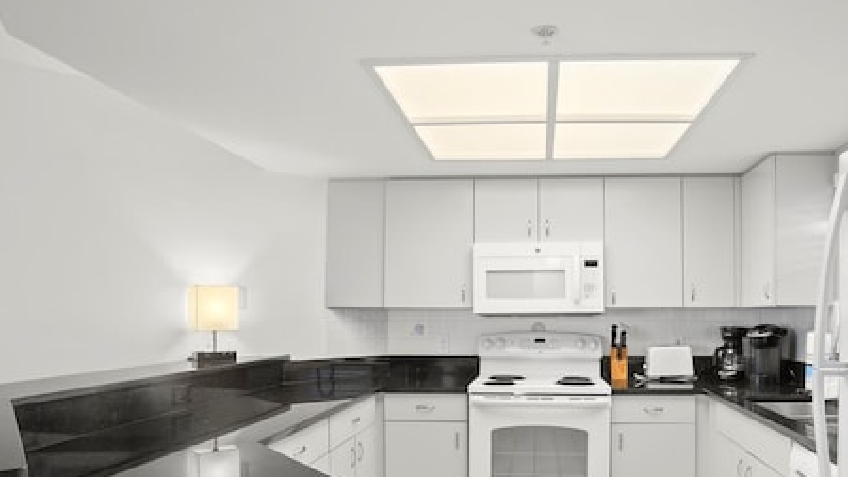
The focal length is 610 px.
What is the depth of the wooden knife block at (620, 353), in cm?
374.4
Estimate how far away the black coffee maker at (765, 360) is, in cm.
358.6
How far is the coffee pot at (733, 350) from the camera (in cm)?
376.6
